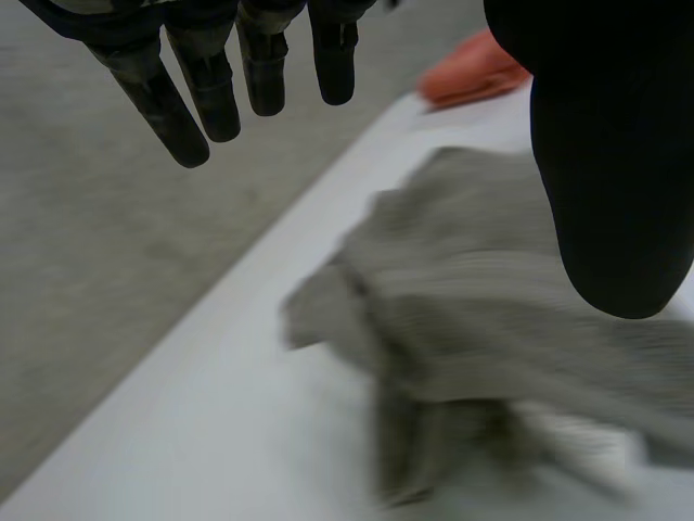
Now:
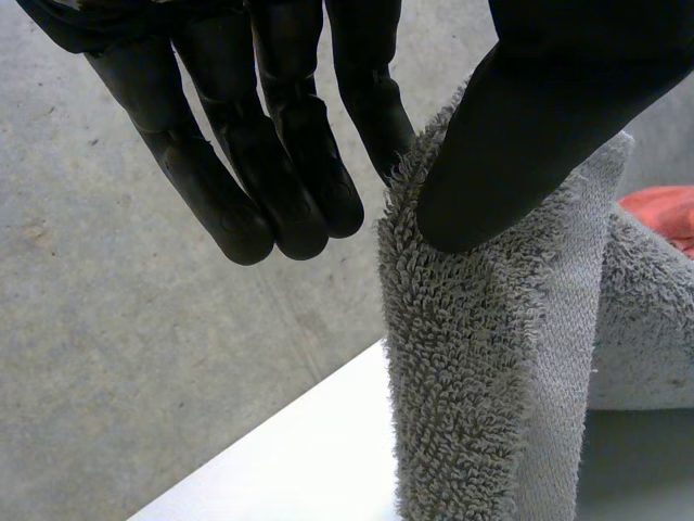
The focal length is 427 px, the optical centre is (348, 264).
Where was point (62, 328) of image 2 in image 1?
out of view
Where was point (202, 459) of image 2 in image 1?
[78, 419]
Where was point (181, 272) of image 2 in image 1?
out of view
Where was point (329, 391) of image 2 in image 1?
[198, 316]
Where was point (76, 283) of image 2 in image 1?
out of view
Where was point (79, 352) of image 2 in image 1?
out of view
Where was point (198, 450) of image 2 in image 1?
[71, 411]
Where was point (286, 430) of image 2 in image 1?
[156, 365]
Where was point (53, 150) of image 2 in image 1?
out of view
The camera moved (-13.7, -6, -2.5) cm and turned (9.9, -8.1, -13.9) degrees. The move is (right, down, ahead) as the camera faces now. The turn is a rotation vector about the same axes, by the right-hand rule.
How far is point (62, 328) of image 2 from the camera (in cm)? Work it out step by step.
Same point in image 1: out of view, so can't triangulate
Depth by eye ~ 56.4 cm
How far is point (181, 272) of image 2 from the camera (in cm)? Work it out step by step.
Same point in image 1: out of view, so can't triangulate
Depth by eye ~ 63.3 cm
